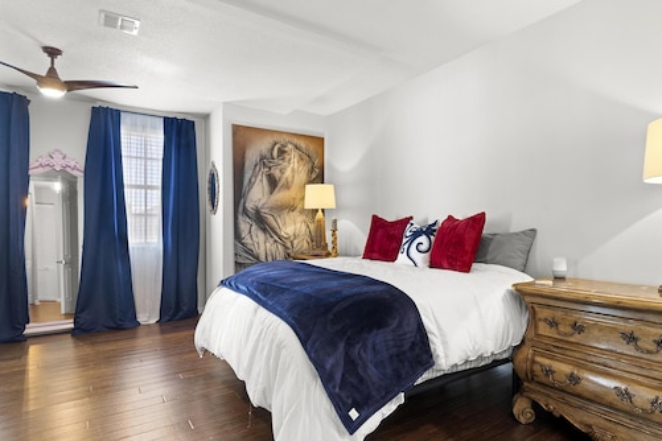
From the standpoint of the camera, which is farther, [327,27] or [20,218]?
[20,218]

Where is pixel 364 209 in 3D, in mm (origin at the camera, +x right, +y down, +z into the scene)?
(397, -125, 4594)

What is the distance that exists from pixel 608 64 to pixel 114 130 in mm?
4657

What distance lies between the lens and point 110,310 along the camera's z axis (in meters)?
4.43

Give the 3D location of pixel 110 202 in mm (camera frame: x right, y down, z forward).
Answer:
(-2422, -186, 4498)

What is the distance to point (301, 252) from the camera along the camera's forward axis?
4.82 metres

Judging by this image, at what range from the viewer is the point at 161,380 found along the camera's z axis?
2.86 meters

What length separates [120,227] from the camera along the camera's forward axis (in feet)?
14.8

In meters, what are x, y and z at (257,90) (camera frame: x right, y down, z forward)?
(-0.74, -1.31, 4.11)

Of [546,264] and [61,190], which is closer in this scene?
[546,264]

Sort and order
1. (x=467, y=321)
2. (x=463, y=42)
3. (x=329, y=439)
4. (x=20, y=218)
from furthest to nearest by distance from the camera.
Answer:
1. (x=20, y=218)
2. (x=463, y=42)
3. (x=467, y=321)
4. (x=329, y=439)

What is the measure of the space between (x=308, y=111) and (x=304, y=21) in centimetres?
222

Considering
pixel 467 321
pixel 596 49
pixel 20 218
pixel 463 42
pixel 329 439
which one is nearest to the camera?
pixel 329 439

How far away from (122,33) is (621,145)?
11.2 feet

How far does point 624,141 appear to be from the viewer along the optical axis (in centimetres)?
233

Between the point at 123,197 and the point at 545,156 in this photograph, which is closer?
the point at 545,156

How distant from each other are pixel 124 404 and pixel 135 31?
2.51m

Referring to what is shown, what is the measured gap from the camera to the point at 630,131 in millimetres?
2304

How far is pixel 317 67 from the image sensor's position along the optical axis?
3.52 meters

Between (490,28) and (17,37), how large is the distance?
11.3 feet

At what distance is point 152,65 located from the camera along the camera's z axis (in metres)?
3.47

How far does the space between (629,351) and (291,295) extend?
164 cm

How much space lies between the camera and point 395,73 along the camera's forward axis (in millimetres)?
3785
